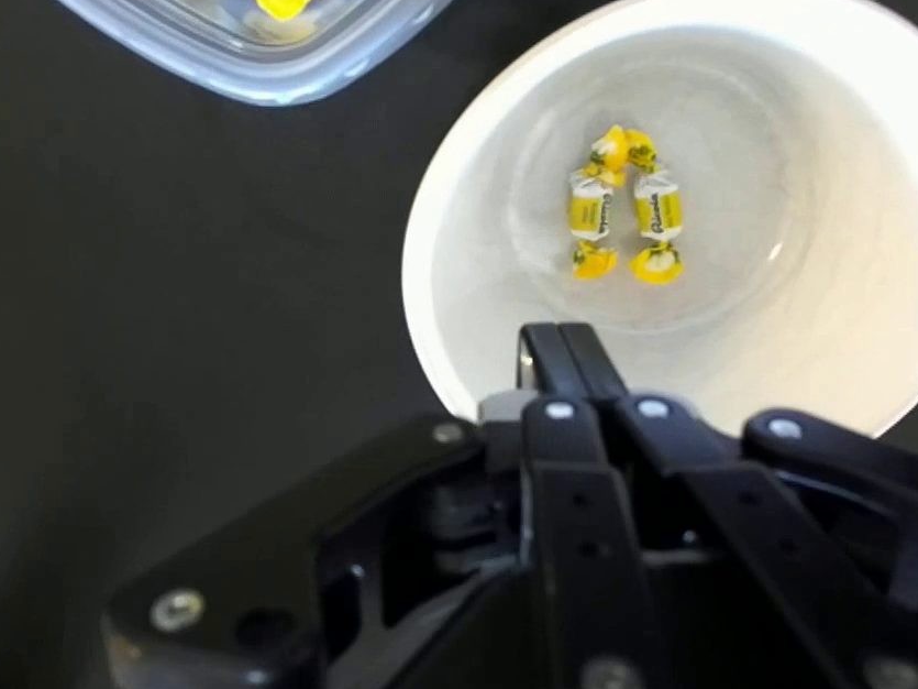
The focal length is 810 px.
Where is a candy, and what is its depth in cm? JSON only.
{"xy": [656, 190], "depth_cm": 27.3}
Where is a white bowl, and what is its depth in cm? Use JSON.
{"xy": [753, 339], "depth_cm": 27.9}
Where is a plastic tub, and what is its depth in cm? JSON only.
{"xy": [181, 14], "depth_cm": 23.2}
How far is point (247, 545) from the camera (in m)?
0.096
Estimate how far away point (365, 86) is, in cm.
28.6
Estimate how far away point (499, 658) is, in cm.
8.1
